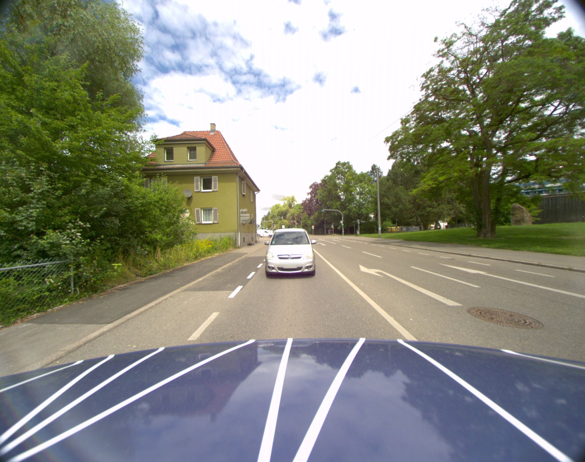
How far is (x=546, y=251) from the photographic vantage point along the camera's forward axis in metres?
11.2

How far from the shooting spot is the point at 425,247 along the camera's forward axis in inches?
666

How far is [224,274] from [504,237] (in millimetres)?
22775

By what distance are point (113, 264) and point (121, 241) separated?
66.4 inches

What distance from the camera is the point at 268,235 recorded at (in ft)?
163

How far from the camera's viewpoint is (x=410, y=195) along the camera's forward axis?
16868 millimetres

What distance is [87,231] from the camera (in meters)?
5.31

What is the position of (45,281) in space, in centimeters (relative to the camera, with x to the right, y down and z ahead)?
(-529, 109, 452)

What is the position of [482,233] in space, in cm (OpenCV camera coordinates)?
(1542, 17, 1750)

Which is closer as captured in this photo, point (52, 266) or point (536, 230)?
point (52, 266)

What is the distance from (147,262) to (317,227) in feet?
208

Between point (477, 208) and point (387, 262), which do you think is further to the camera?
point (477, 208)

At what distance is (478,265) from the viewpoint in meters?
9.19

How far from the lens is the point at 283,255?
6655 millimetres

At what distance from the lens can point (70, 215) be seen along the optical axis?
488cm

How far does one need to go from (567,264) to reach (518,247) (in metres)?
5.82

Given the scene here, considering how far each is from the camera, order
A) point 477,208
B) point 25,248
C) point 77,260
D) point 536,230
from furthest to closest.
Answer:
point 536,230, point 477,208, point 77,260, point 25,248

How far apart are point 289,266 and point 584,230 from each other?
26864mm

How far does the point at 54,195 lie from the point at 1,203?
1024 millimetres

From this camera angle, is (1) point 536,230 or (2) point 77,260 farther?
(1) point 536,230

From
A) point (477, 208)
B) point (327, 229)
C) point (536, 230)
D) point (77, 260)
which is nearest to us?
point (77, 260)

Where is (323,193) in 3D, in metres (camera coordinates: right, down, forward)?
(8.37, -10.23, 57.93)

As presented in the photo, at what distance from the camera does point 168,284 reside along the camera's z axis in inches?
266
